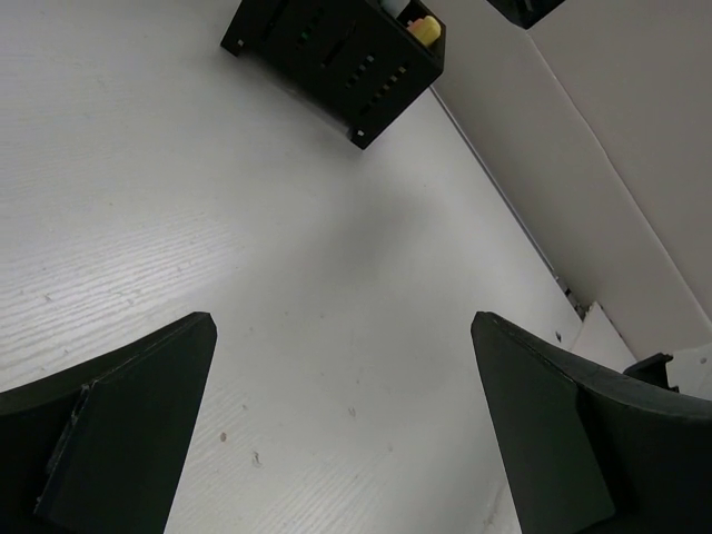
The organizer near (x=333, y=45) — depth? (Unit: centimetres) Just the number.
42.0

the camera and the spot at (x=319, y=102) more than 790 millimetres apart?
No

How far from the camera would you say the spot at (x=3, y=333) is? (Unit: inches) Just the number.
9.3

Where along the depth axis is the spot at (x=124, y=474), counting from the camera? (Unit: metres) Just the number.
0.094

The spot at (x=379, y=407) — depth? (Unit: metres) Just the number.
0.370

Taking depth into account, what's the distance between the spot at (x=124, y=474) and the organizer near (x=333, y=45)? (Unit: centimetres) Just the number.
42.2

